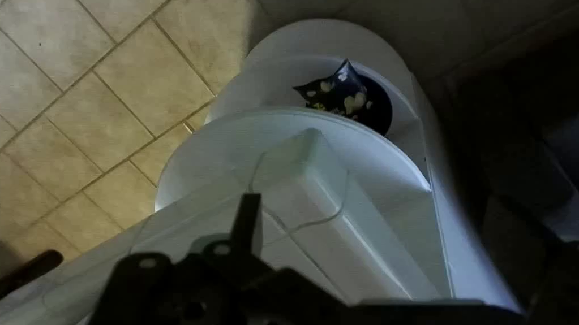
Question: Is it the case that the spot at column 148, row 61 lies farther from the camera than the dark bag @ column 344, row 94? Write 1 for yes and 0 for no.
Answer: 1

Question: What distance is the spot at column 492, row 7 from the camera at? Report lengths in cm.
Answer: 110.4

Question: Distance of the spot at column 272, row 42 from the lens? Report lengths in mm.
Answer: 1105

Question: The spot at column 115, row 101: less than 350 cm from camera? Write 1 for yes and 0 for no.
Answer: 1

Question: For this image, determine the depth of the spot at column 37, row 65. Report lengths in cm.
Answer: 143.3

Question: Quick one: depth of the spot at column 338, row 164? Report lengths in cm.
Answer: 36.8

